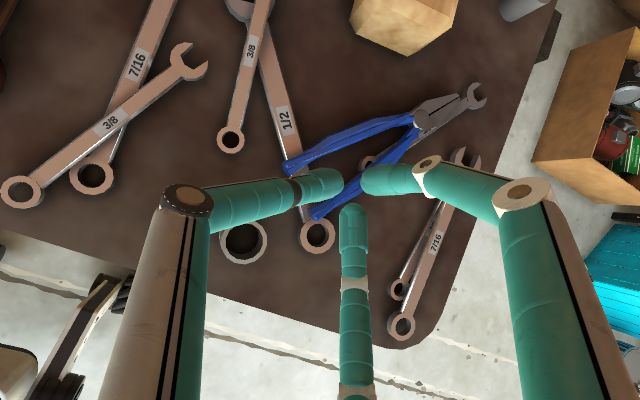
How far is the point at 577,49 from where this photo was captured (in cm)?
132.1

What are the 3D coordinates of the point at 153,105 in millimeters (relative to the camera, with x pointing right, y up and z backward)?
(-116, 66, -232)

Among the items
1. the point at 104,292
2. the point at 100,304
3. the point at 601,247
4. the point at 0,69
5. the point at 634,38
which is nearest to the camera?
the point at 0,69

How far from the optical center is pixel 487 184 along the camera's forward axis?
0.099 metres

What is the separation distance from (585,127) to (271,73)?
1331 mm

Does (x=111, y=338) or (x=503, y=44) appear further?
(x=111, y=338)

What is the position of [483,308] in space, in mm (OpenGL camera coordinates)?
(619, -411, -1264)

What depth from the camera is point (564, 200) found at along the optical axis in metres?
1.378

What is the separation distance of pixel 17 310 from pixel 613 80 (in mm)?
1883

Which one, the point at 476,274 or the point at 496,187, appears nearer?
the point at 496,187

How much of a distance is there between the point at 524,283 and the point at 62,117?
264 mm

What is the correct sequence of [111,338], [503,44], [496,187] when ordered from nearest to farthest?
[496,187] < [503,44] < [111,338]

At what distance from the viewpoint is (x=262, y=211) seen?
0.389 feet

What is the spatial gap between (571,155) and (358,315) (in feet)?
4.421

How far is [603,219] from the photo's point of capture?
146.1 cm

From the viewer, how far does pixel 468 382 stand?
1.256m

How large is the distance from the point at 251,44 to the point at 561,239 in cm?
23.0

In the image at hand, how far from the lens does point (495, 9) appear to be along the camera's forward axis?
32.4 centimetres

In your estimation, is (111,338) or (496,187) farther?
(111,338)

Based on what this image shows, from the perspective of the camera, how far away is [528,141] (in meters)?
1.301

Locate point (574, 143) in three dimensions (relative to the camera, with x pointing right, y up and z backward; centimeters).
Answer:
(89.4, 19.9, -117.3)

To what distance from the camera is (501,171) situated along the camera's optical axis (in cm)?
126.4

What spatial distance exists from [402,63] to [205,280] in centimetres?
27.5
